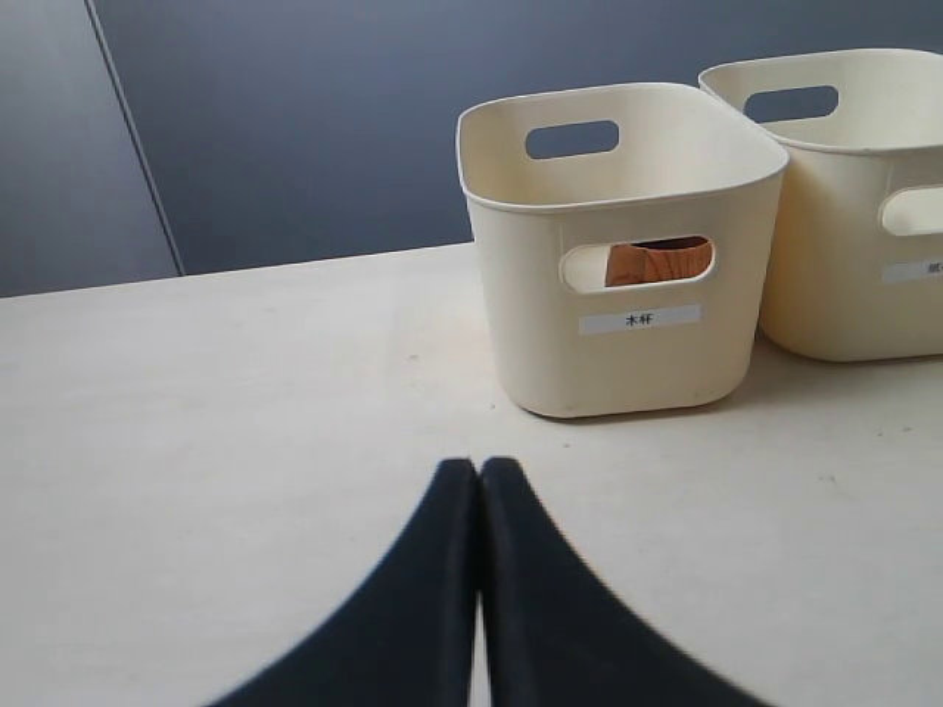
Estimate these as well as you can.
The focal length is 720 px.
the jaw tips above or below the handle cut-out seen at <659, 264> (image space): below
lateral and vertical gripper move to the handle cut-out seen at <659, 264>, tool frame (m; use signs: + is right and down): (+0.13, +0.07)
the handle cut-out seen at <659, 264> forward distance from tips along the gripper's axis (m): 0.40
